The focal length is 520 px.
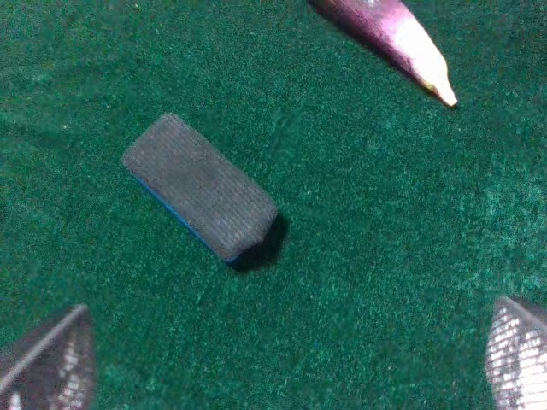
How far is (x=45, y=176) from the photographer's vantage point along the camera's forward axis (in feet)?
1.29

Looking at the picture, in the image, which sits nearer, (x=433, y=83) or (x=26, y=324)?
(x=26, y=324)

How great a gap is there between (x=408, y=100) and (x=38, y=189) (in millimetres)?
297

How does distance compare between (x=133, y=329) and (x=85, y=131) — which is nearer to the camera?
(x=133, y=329)

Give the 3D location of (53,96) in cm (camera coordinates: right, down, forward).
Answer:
(-17.5, -8.6, 41.4)

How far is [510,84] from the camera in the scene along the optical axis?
43.8cm

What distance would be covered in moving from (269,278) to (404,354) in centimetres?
10.7

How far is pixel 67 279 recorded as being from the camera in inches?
14.51

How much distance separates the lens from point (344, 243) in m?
0.39

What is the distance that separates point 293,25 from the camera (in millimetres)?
446

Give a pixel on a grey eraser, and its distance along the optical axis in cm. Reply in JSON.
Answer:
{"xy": [201, 187], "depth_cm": 36.6}

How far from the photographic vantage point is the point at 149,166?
37.1 centimetres

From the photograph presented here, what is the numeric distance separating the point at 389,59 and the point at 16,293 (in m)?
0.34

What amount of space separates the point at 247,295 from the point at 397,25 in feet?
0.79

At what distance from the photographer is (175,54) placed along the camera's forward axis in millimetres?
432

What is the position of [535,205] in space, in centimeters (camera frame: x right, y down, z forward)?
(20.0, 0.0, 40.4)

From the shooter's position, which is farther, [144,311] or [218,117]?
[218,117]

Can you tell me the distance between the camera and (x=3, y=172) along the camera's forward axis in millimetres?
392
